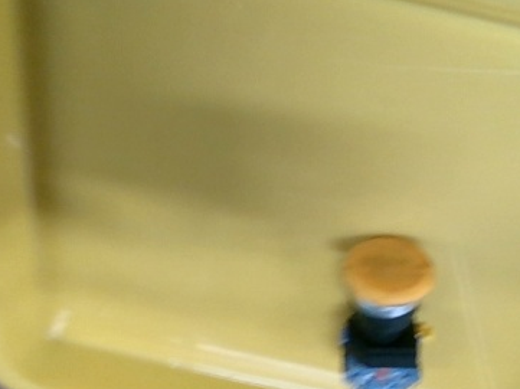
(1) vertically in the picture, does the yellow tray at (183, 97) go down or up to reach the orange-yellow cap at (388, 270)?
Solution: down
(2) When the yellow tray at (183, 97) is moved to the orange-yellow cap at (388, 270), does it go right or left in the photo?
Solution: right
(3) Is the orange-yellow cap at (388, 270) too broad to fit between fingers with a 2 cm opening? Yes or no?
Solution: Yes.
